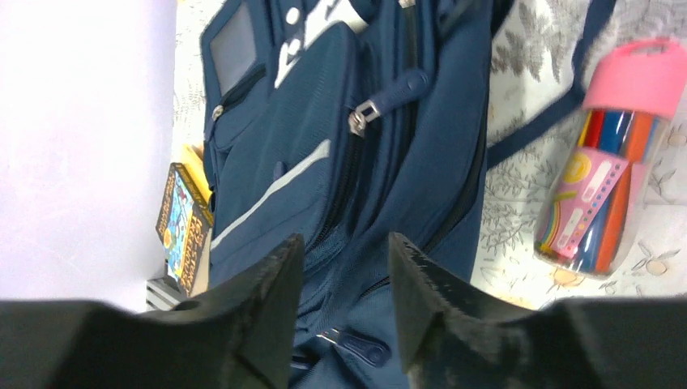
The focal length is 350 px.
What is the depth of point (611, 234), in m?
0.190
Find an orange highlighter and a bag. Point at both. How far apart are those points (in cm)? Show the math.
Orange highlighter: at (642, 121), depth ≈ 18.4 cm
Bag: at (347, 80), depth ≈ 18.3 cm
Offset in the image plane ≈ 15.9 cm
Depth offset = 18.4 − 18.3 = 0.1 cm
Straight-line distance = √(offset in the image plane² + depth offset²) = √(15.9² + 0.1²) = 15.9 cm
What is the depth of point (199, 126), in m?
0.586
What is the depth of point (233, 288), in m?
0.088
